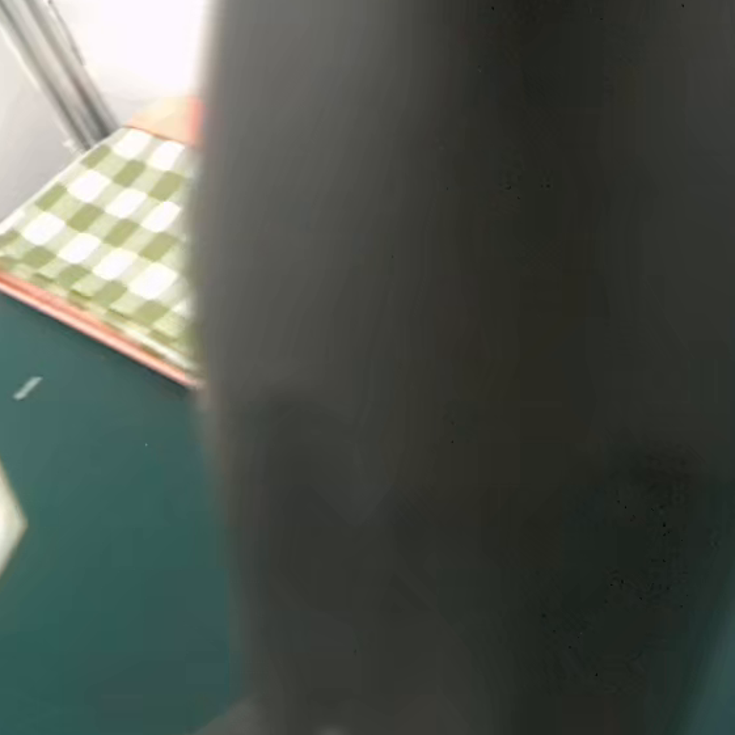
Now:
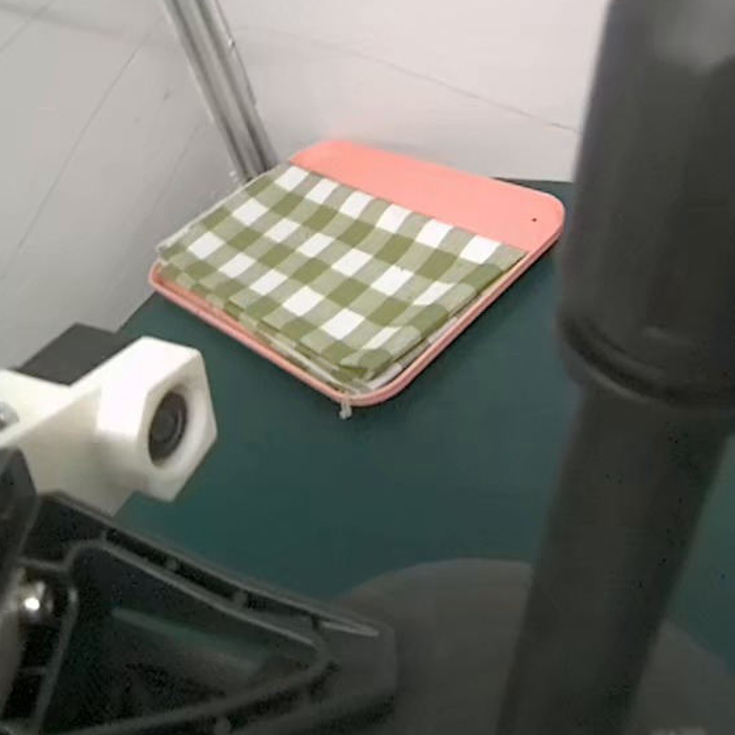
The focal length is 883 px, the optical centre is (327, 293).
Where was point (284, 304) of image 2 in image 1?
[133, 287]
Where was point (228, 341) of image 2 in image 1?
[77, 335]
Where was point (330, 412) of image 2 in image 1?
[192, 401]
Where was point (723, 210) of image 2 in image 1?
moved
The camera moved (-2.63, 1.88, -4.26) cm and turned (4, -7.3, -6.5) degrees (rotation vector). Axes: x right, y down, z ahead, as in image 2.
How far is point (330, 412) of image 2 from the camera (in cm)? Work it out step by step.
Match in image 1: (192, 401)
Lens distortion: small, but non-square pixels can throw off triangulation
Depth by eye ≈ 57.2 cm
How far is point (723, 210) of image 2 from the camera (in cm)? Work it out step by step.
Match in image 1: it moved, so can't triangulate
Depth by eye ≈ 7.2 cm
